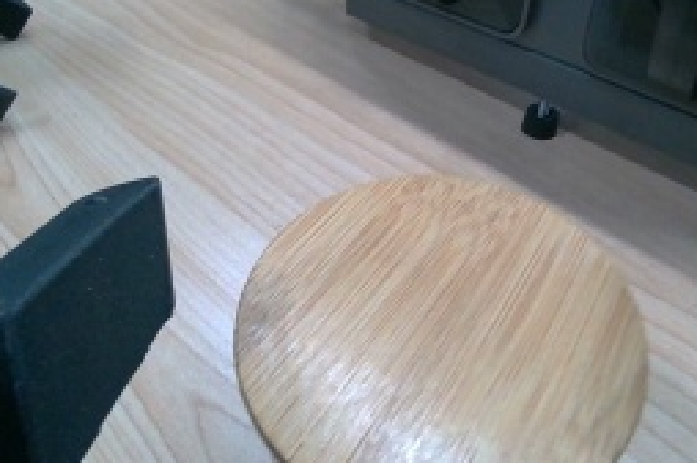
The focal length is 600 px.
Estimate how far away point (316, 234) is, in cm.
11.3
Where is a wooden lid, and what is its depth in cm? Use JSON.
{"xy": [443, 343], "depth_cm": 9.5}
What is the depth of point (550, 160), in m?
0.26
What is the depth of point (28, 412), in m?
0.06
